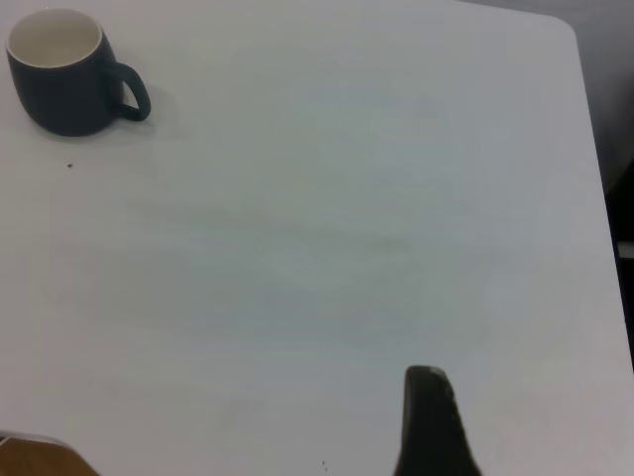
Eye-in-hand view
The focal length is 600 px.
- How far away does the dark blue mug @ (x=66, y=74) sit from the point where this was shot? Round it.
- 52 cm
